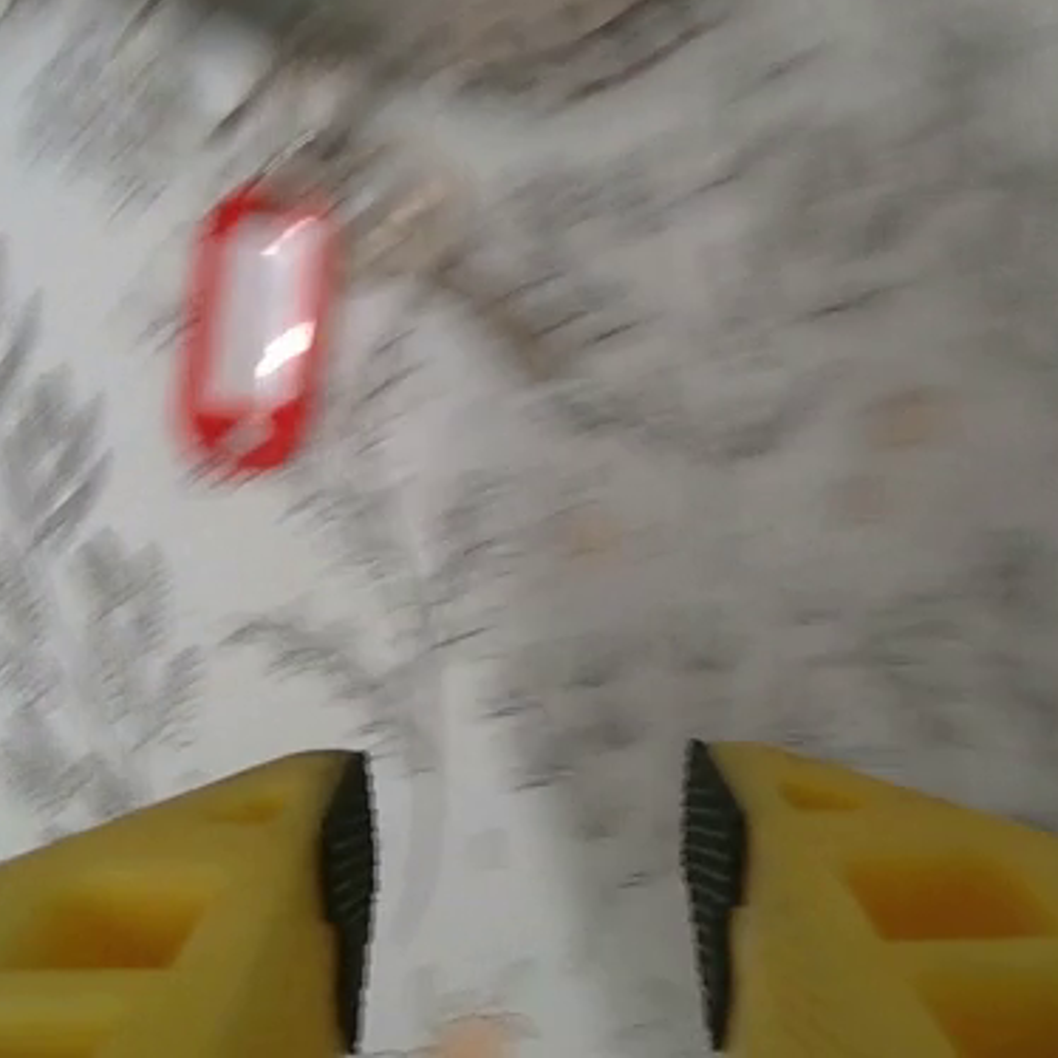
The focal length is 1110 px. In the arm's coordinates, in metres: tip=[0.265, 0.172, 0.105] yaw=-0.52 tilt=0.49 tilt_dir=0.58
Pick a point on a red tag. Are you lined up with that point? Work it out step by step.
Red tag: pixel (261, 332)
Spot straight below the gripper: (386, 584)
Error right in the picture ≈ -0.020 m
Error up in the picture ≈ 0.044 m
Picture right, in the arm's axes = (cos(yaw), sin(yaw)) = (cos(-0.52), sin(-0.52)) = (0.868, -0.497)
Picture up, in the arm's axes = (-sin(yaw), cos(yaw)) = (0.497, 0.868)
Move = error right × picture right + error up × picture up = -0.020 × (0.868, -0.497) + 0.044 × (0.497, 0.868) = (0.005, 0.048) m
Goal = tip + move = (0.265, 0.172) + (0.005, 0.048) = (0.270, 0.220) m
Distance to move = √(0.005² + 0.048²) = 0.048 m
Lined up (within 0.02 m)? 0.048 ≥ 0.02, so no
